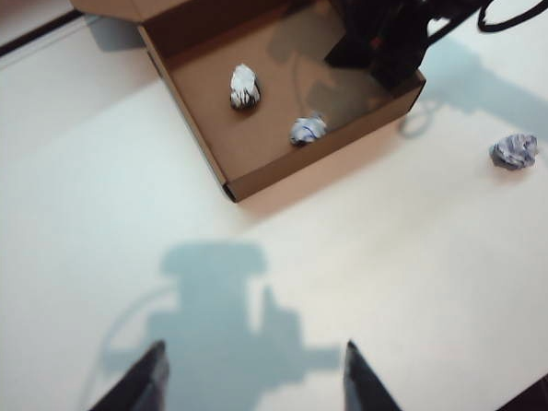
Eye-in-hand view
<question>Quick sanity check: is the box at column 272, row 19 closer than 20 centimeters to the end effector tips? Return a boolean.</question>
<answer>False</answer>
